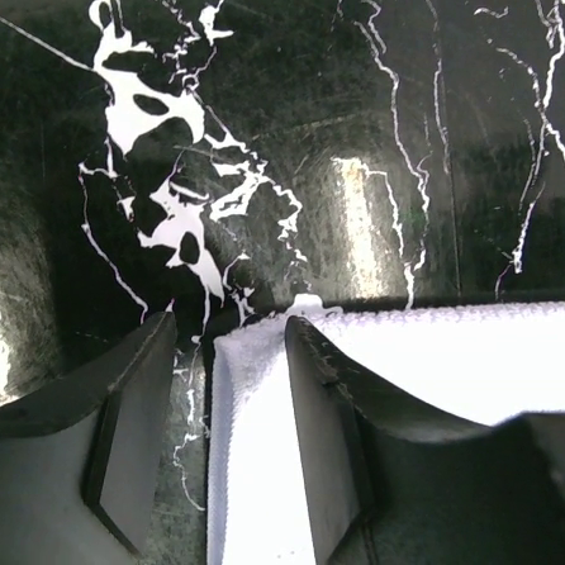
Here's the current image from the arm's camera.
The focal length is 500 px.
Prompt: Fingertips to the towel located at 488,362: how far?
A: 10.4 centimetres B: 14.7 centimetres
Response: A: 10.4 centimetres

